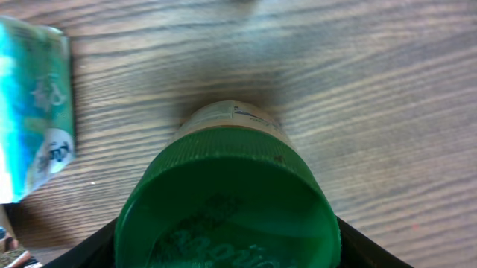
- gripper line to the green-lidded jar, vertical (wrist cam): 0.025 metres up
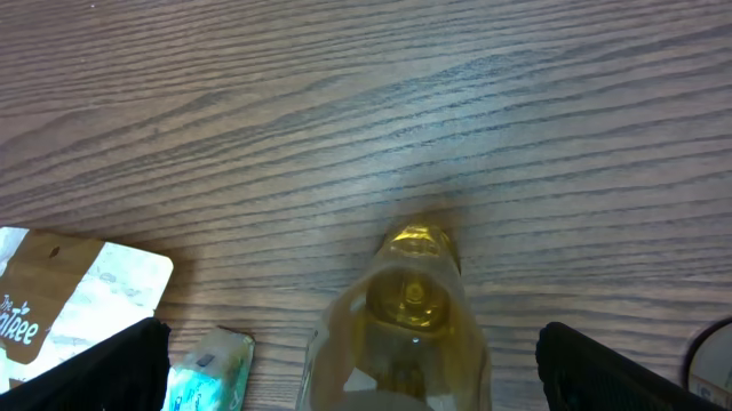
- gripper line to the teal packet, vertical (wrist cam): 0.077 metres down
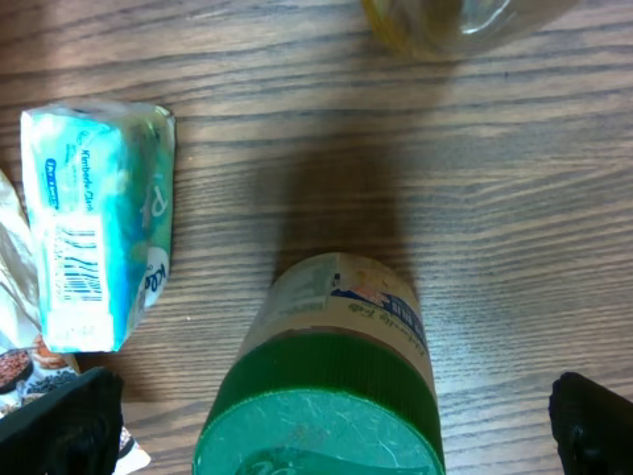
- gripper line to the bottle at x=427, y=28, vertical (wrist cam): 0.075 metres up
